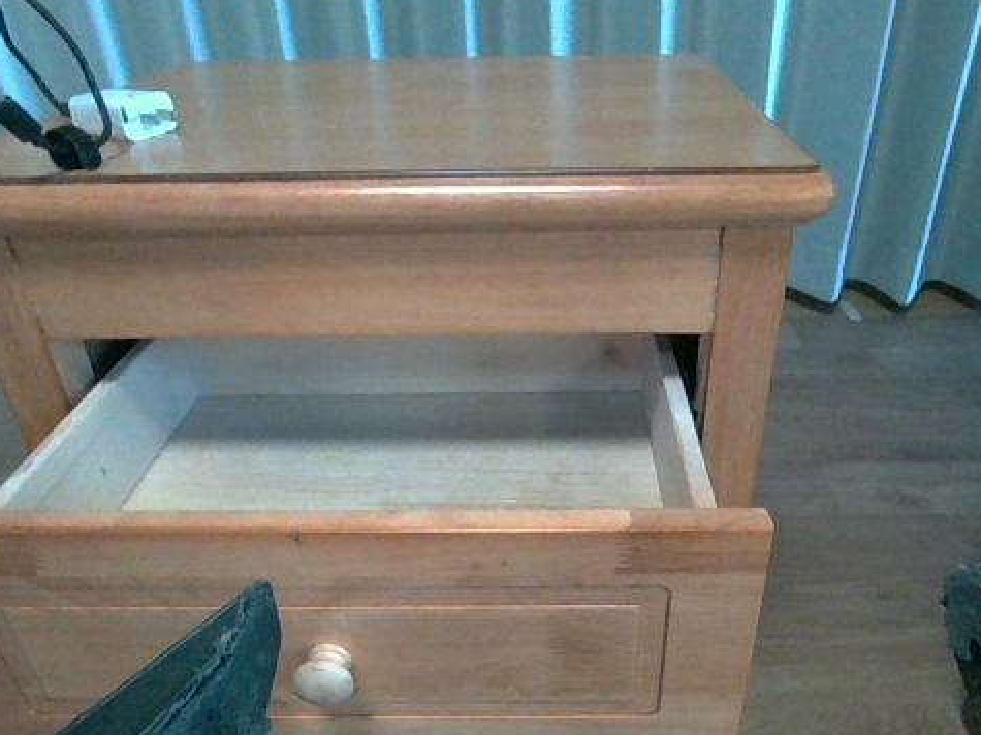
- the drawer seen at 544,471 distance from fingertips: 16 in
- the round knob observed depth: 13 in
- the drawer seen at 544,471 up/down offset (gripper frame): Down by 9 in
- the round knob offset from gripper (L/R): Left by 4 in
